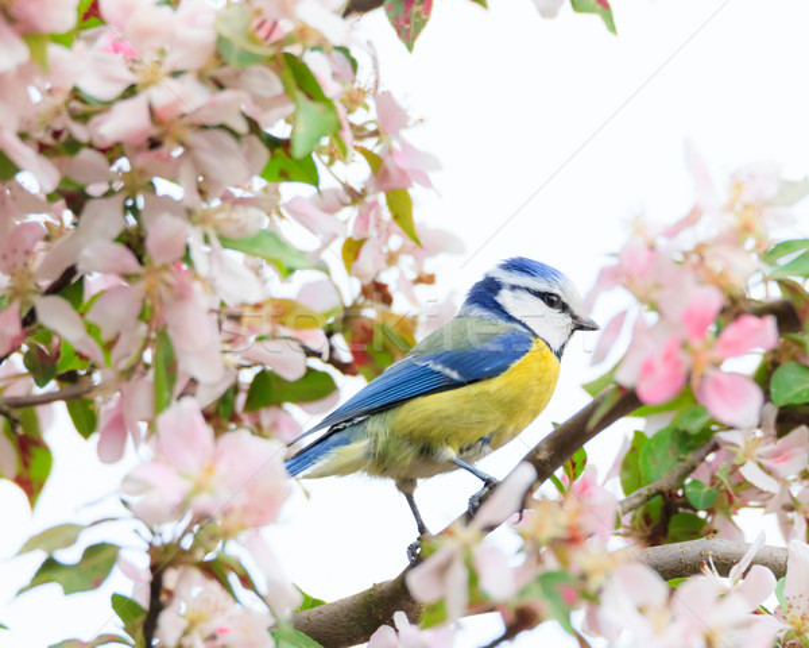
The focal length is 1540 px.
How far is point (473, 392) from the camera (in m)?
0.456
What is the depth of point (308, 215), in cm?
34.3
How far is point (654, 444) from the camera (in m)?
0.404
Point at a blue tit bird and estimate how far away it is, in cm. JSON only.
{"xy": [456, 386], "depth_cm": 45.8}
